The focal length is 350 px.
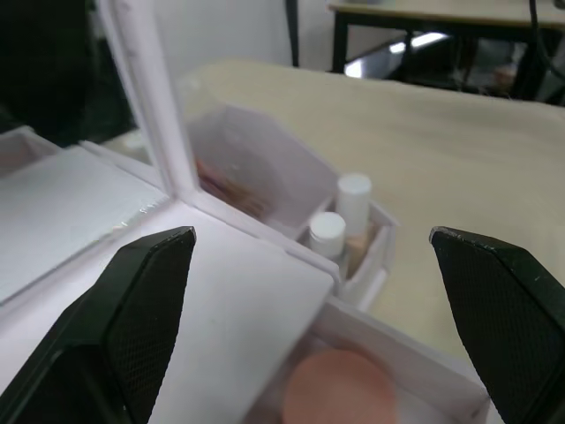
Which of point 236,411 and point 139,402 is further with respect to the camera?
point 236,411

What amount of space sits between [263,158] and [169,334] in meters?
0.266

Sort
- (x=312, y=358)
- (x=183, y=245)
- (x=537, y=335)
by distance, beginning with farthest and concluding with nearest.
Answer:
(x=312, y=358), (x=183, y=245), (x=537, y=335)

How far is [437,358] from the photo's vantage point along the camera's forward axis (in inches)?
6.60

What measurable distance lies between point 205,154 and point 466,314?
0.917 ft

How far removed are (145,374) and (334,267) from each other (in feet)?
0.463

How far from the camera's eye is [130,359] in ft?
0.202

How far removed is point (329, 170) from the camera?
301 millimetres

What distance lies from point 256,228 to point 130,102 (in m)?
0.103

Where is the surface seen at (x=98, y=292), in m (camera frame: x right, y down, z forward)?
(-0.034, 0.015, 0.063)

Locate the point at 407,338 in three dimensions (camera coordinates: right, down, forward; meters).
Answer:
(0.062, 0.065, 0.176)

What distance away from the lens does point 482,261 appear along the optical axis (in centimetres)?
7.8

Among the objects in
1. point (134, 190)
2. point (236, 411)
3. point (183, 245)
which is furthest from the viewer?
point (134, 190)

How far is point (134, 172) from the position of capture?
9.49 inches

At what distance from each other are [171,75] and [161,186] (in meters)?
0.076

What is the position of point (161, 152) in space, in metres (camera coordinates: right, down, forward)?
(-0.076, -0.036, 0.215)

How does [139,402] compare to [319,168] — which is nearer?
[139,402]

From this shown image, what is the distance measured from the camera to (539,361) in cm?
6.1

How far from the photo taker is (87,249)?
21.1cm

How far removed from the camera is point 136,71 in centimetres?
18.5

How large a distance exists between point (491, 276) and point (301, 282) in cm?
12.7

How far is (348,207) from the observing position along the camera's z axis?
0.256m
